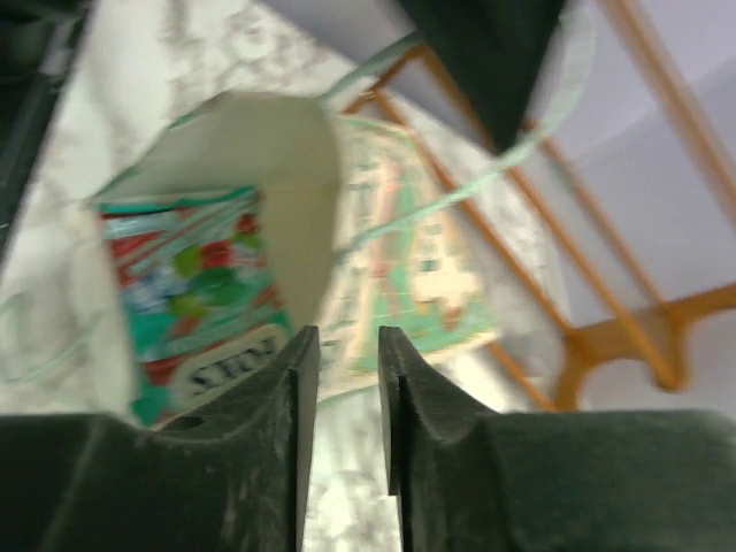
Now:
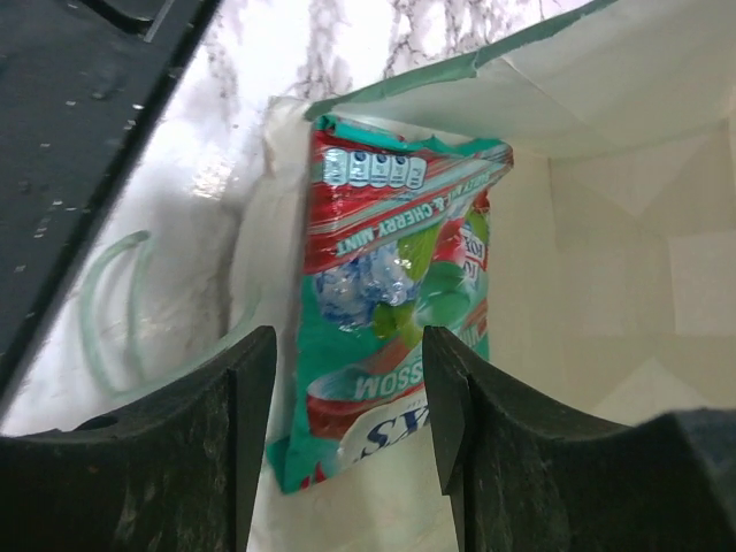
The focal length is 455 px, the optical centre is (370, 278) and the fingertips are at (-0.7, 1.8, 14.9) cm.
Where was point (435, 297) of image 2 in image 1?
[215, 288]
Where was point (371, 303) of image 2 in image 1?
[164, 298]
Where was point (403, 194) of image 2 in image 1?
[166, 233]
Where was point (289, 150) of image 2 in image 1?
[83, 228]
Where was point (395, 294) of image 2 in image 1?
[176, 289]
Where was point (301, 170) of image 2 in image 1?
[99, 236]
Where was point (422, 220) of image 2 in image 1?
[183, 245]
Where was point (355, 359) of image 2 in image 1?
[163, 332]
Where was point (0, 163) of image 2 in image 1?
out of view
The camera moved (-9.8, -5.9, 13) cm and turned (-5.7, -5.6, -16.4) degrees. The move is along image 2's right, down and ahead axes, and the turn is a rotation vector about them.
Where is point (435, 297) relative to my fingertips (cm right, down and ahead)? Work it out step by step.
Match in image 1: (215, 288)
Lens distortion: small
Corrected for the turn = (215, 288) rotated by (5.7, 5.6, 16.4) degrees = (271, 206)
Parallax in x = 271 − 435 = -164 px
Pixels from centre = 271 − 370 = -99 px
Depth = (focal length × move right − pixels from centre × move ahead) / parallax = (455 × (-9.8) − (-99) × 13) / (-164) = (-4459 − (-1287)) / (-164) = -3172 / (-164) = 19.3 cm
Right of the camera = (x − centre x) × depth / focal length = (435 − 370) × 19.3 / 455 = 2.8 cm
Down from the camera = (y − centre y) × depth / focal length = (297 − 278) × 19.3 / 455 = 0.8 cm
Offset = (right, down, depth) − fingertips = (2.8, 0.8, 19.3) − (-0.7, 1.8, 14.9) = (3.5, -1.0, 4.4) cm
Between the fingers? no
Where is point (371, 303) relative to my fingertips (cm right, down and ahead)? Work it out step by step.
Match in image 1: (164, 298)
Lens distortion: small
Corrected for the turn = (164, 298) rotated by (5.7, 5.6, 16.4) degrees = (223, 202)
Parallax in x = 223 − 371 = -148 px
Pixels from centre = 223 − 370 = -147 px
Depth = (focal length × move right − pixels from centre × move ahead) / parallax = (455 × (-9.8) − (-147) × 13) / (-148) = (-4459 − (-1911)) / (-148) = -2548 / (-148) = 17.2 cm
Right of the camera = (x − centre x) × depth / focal length = (371 − 370) × 17.2 / 455 = 0.0 cm
Down from the camera = (y − centre y) × depth / focal length = (303 − 278) × 17.2 / 455 = 0.9 cm
Offset = (right, down, depth) − fingertips = (0.0, 0.9, 17.2) − (-0.7, 1.8, 14.9) = (0.7, -0.9, 2.3) cm
Between the fingers? no
